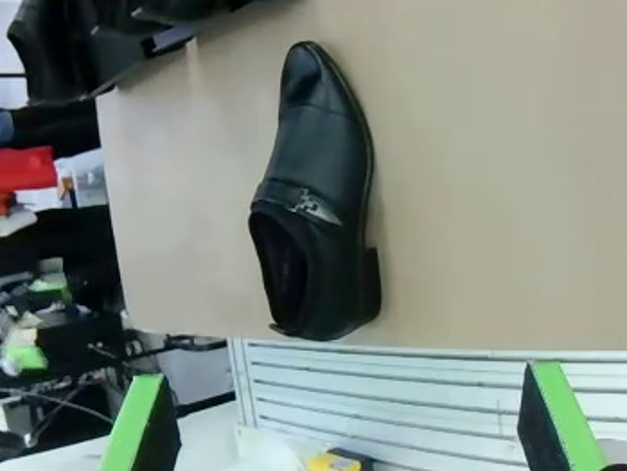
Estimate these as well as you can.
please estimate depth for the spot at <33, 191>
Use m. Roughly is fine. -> 1.99 m
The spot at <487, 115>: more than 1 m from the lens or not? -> no
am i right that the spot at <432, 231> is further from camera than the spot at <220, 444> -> no
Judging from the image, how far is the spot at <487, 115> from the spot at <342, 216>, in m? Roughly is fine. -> 0.15 m
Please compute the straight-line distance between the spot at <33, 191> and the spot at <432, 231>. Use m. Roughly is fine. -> 1.76 m
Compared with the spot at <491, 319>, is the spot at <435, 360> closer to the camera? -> no
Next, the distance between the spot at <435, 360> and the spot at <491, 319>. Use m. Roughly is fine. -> 0.24 m
